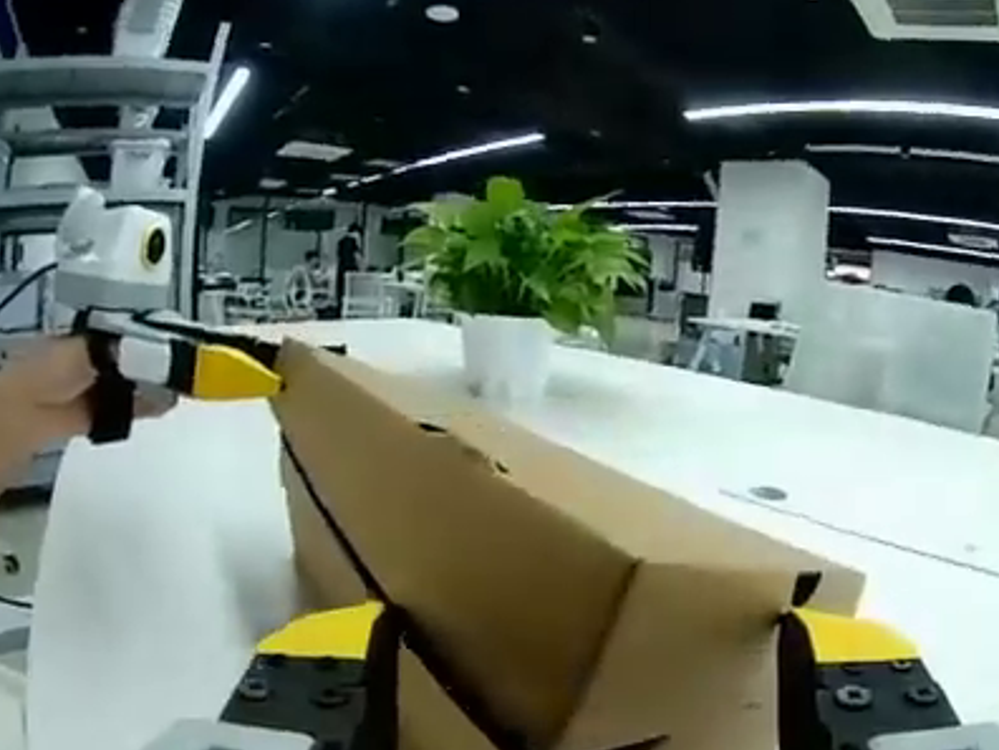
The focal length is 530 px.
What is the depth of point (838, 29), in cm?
223.1
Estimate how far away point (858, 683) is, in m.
0.07
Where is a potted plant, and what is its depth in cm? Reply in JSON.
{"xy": [518, 266], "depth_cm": 74.2}
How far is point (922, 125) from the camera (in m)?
3.29
